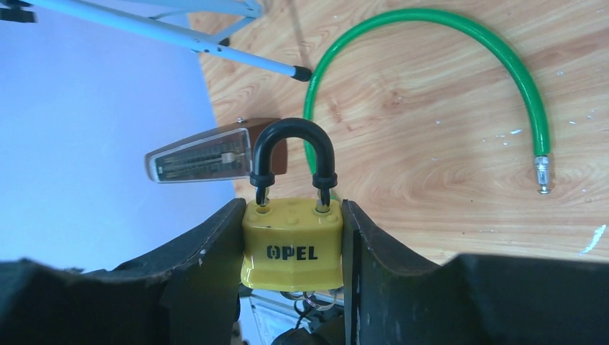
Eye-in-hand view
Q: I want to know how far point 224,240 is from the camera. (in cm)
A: 10.5 centimeters
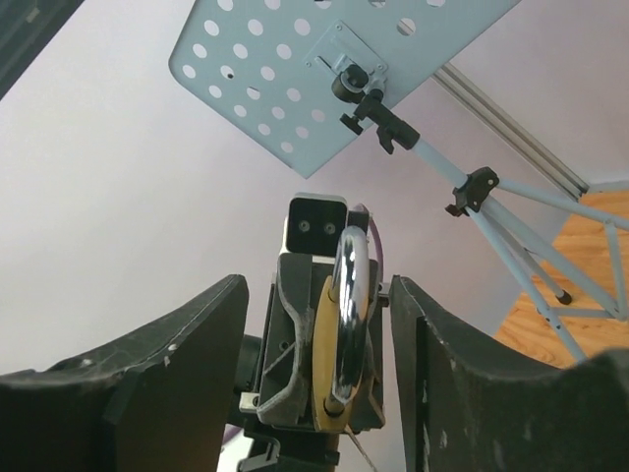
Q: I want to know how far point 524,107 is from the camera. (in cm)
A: 76.7 centimeters
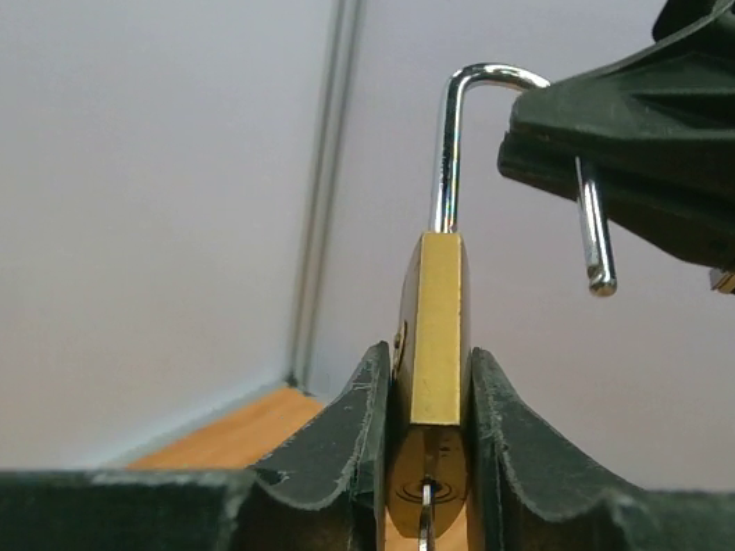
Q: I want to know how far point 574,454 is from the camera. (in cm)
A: 8.1 centimeters
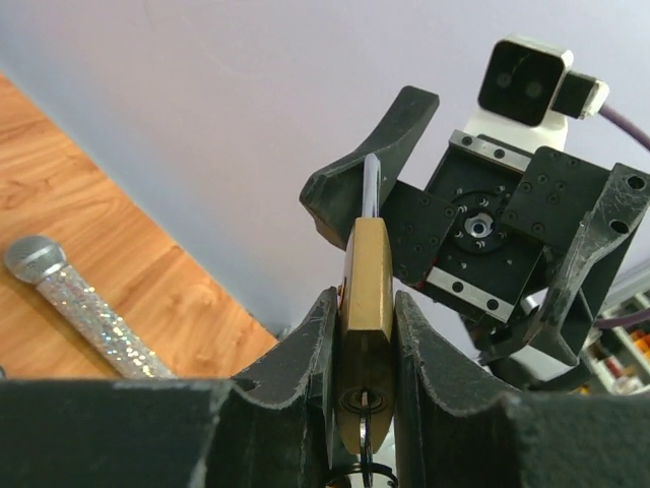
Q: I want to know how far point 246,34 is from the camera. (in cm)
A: 66.5 centimeters
